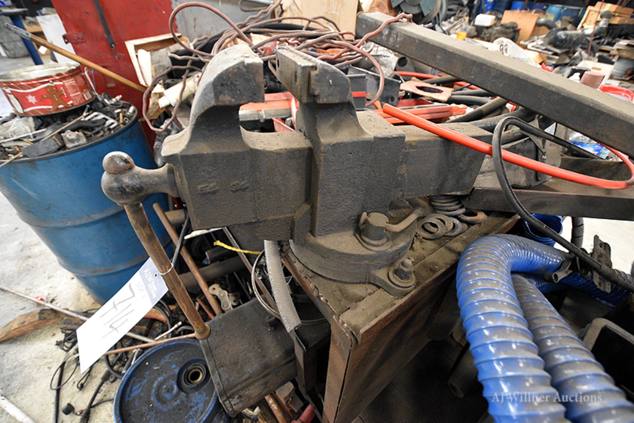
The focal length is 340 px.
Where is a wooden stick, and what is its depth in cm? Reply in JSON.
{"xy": [73, 56], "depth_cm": 144.5}
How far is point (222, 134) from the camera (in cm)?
52.2
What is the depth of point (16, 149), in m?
1.15
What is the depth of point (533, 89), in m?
0.68
